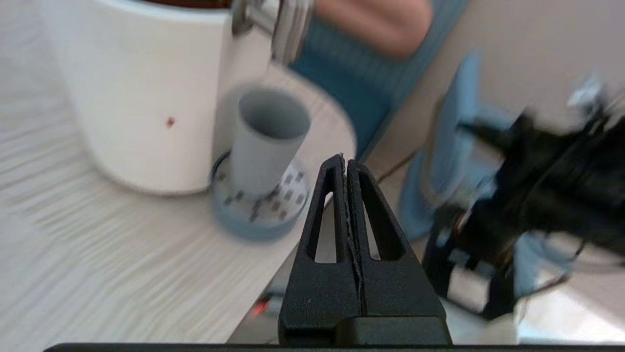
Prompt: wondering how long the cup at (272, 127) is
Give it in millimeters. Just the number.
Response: 118

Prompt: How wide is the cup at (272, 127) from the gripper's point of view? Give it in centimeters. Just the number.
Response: 6.5

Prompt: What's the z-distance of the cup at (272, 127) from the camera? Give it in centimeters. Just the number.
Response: 35.8

